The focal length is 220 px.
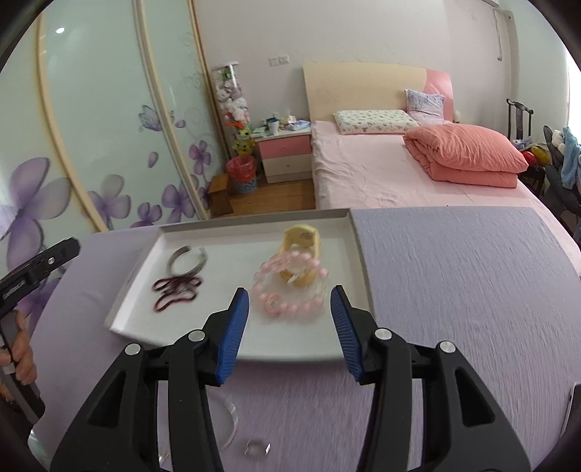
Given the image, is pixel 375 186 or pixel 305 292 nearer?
pixel 305 292

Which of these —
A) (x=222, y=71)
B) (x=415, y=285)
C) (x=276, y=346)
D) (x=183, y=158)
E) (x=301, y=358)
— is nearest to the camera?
(x=301, y=358)

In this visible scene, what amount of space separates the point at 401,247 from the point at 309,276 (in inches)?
5.54

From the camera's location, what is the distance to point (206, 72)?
1598mm

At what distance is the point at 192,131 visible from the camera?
1502 millimetres

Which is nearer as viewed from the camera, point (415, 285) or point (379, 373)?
point (379, 373)

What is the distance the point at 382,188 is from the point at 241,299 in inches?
38.61

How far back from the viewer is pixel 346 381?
0.171m

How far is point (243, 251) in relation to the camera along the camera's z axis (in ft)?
1.060

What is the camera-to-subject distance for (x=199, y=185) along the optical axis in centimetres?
162.6

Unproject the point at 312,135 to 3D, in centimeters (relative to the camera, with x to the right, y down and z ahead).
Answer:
(17.9, -80.5, 166.3)

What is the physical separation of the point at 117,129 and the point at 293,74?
155.4 centimetres

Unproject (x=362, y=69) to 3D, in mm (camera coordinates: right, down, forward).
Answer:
(647, -1477, 1507)

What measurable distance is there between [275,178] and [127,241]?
1692 millimetres

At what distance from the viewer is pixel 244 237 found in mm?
341

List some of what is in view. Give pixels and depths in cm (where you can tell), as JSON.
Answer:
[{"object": "white tray", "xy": [145, 254], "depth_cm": 31.3}, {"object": "lilac tablecloth", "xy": [454, 291], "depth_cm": 21.5}, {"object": "clear bangle", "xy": [232, 421]}, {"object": "pink bead bracelet", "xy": [287, 287]}, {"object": "small clear ring", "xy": [256, 448]}, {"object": "dark red bead necklace", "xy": [174, 291]}]

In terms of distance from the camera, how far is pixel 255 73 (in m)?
1.644

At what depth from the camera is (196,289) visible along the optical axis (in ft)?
0.909
